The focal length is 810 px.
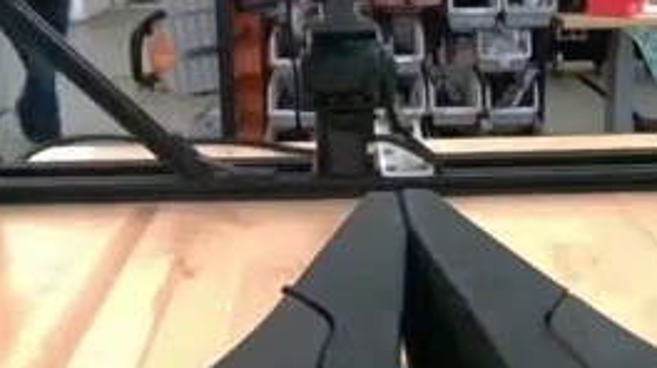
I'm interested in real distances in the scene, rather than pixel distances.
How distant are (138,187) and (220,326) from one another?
0.829ft

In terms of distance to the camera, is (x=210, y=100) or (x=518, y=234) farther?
(x=210, y=100)

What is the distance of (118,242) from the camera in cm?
65.9

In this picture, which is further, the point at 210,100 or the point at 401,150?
the point at 210,100

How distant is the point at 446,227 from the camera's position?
91 millimetres

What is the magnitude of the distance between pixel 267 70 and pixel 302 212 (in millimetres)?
2021

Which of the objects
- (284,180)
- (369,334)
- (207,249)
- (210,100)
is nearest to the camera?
(369,334)

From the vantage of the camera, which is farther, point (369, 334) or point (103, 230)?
point (103, 230)

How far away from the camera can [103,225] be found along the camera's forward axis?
694 mm

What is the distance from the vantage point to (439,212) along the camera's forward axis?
0.097 metres

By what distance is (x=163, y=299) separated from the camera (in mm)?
565

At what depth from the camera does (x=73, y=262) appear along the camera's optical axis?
2.049ft

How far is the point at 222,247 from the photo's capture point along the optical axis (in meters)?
0.642

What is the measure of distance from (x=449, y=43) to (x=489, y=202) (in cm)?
160.2

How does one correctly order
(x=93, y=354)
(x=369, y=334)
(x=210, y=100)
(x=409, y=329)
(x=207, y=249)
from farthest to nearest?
(x=210, y=100), (x=207, y=249), (x=93, y=354), (x=409, y=329), (x=369, y=334)

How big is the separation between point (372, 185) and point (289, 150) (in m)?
0.117

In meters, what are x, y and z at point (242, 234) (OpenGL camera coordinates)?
(-0.070, -0.040, -0.668)

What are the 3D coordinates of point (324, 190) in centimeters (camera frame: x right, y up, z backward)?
(-0.4, -0.4, -73.9)

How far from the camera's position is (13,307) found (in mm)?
558

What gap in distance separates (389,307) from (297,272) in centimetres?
53.1

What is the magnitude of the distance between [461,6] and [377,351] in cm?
219.8

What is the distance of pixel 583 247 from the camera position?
0.620 meters

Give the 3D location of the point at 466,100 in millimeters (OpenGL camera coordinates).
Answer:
(392, 240, -2294)
